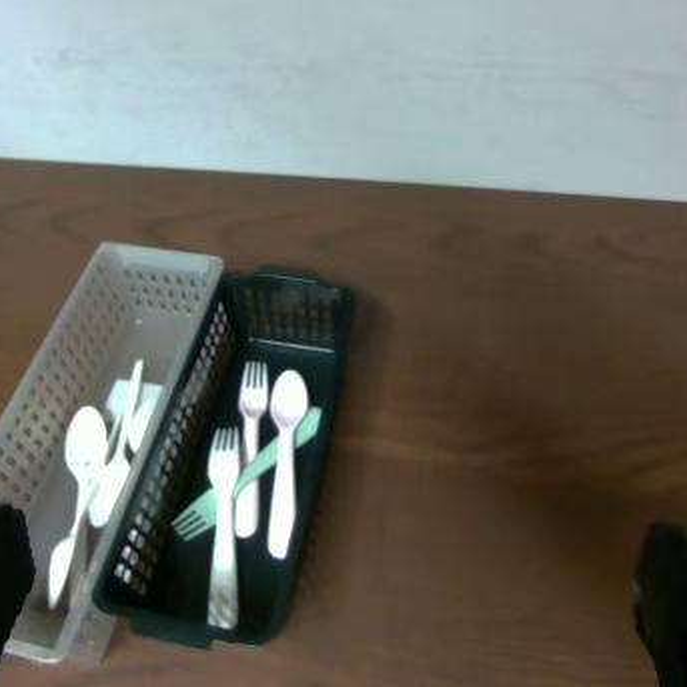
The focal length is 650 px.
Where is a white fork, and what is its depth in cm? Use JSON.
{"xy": [251, 399], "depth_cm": 58.4}
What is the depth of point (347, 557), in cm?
51.2
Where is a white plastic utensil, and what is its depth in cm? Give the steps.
Position in the image: (87, 429)
Endpoints: (70, 571), (90, 406)
Size in pixels = sqrt((90 - 70)^2 + (571 - 406)^2) = 166 px
Real size: about 14.1 cm
Distance = focal length * real size / size in pixels = 650 * 14.1 / 166 = 55.2 cm
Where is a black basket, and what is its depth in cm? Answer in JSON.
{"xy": [279, 315], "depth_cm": 60.4}
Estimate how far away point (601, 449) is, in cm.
55.2
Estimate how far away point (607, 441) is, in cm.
55.7
